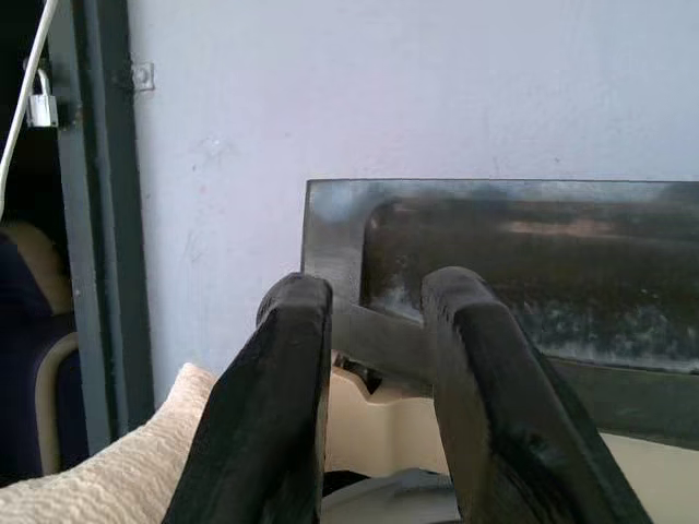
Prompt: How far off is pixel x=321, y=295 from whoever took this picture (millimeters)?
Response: approximately 87 mm

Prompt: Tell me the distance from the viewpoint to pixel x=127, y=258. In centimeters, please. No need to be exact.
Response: approximately 65 cm

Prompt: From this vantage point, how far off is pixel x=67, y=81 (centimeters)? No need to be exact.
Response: approximately 58 cm

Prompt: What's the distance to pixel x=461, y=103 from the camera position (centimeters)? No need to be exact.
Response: approximately 50 cm

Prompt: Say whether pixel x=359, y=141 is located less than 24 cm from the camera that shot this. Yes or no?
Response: no

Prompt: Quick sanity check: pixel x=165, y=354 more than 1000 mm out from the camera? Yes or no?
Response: no

